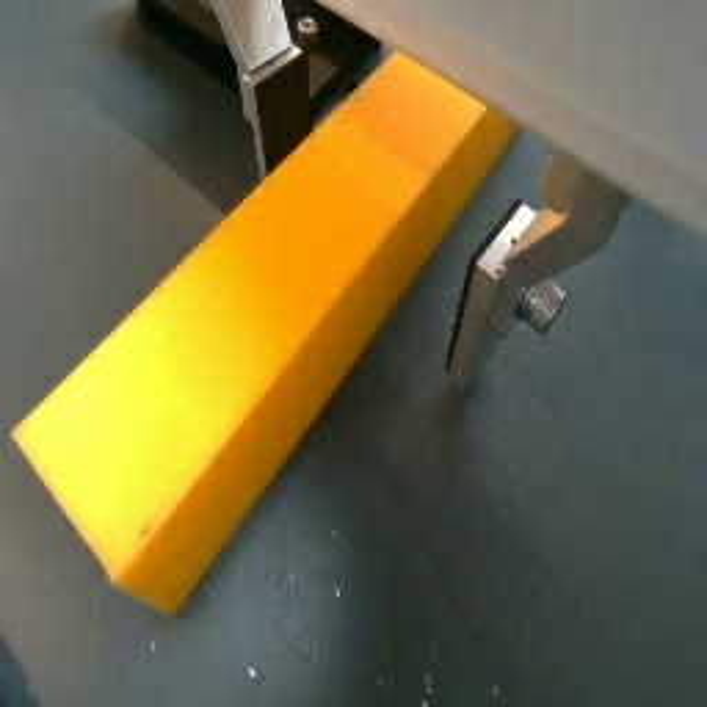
(1) depth of the surface at (360,156)
Solution: ~0.130 m
(2) Find out if the surface at (423,393) is farther than 0.08 m from the camera
Solution: yes
(3) Which is at less depth: the surface at (324,172) or the surface at (202,410)?
Solution: the surface at (202,410)
